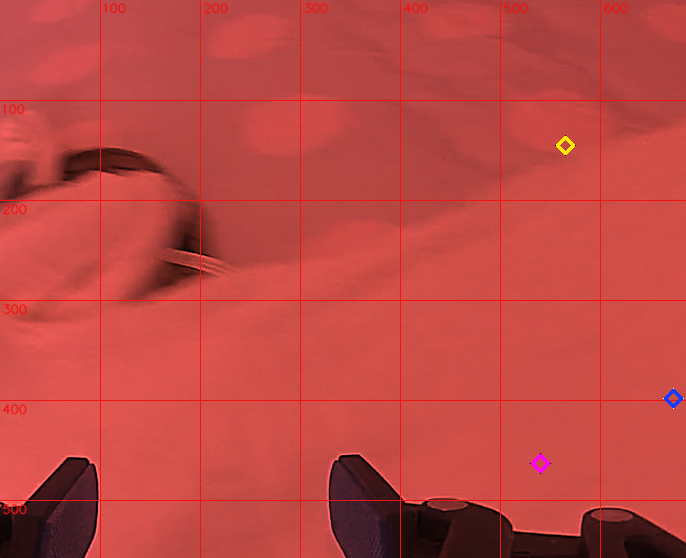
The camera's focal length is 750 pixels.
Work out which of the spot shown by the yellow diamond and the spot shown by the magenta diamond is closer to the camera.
the spot shown by the magenta diamond
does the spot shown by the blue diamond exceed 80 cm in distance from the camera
no
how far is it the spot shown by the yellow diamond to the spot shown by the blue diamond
19.4 cm
